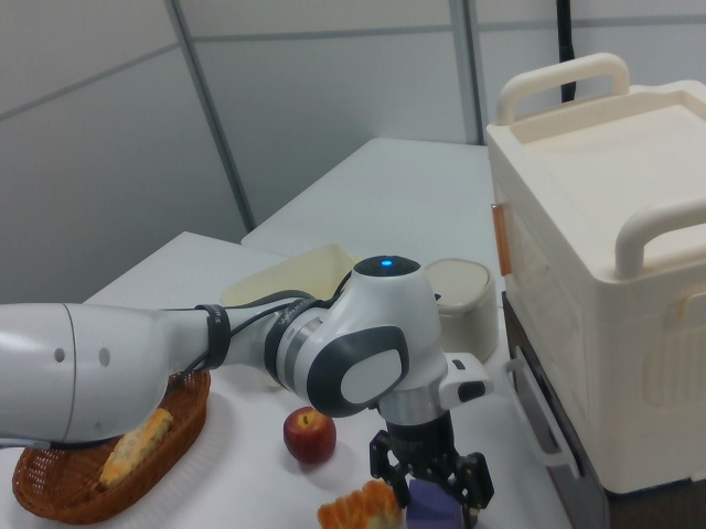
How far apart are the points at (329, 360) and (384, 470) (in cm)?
27.8
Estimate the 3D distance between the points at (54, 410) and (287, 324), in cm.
25.4
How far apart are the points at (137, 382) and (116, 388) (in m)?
0.017
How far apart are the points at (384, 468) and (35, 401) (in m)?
0.480
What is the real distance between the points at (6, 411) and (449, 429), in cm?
46.4
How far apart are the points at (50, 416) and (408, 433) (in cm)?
38.6
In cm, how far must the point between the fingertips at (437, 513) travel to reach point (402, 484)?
5.5
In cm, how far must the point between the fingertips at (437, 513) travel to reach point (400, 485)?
5.5
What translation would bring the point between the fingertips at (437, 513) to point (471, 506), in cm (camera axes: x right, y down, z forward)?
3.3, -2.6, -5.0
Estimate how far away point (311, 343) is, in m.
0.643
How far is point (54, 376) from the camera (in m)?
0.479
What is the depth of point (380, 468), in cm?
83.0
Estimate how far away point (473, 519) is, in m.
0.787
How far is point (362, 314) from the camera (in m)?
0.652
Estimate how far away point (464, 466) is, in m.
0.758
